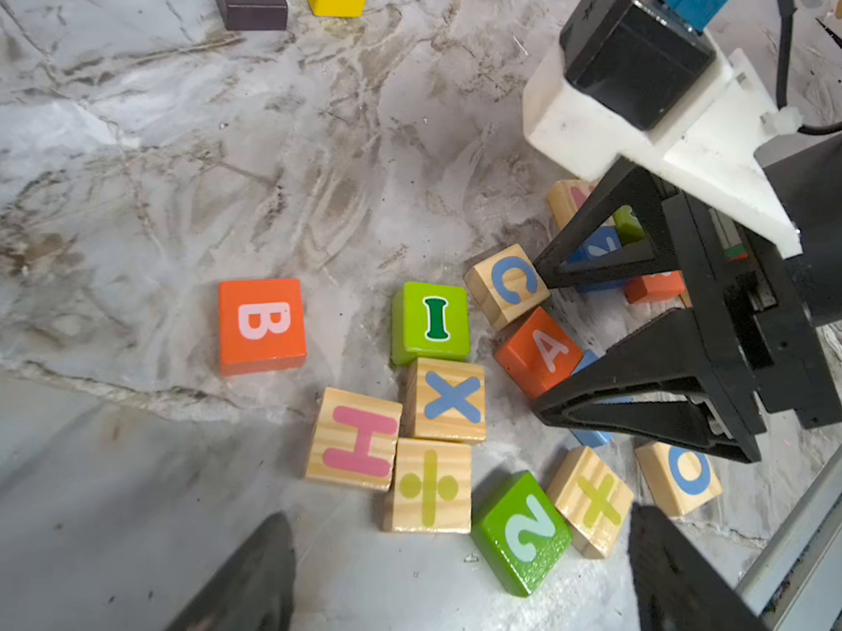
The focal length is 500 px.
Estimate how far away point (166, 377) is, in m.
0.175
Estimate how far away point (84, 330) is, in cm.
17.2
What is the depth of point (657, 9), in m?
0.120
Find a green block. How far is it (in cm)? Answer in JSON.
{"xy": [518, 528], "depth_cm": 18.6}
